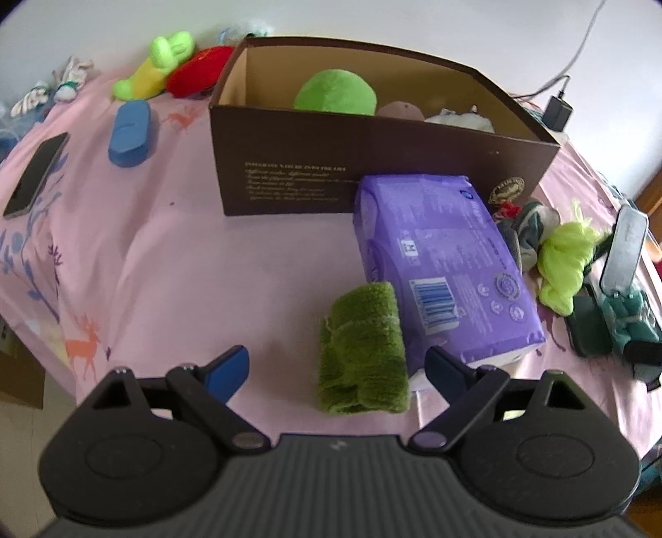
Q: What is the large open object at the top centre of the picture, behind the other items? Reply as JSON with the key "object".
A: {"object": "cardboard box"}
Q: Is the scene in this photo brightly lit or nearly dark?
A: Brightly lit
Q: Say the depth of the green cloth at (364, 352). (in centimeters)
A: 14.8
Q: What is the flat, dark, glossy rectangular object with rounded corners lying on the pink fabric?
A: A smartphone
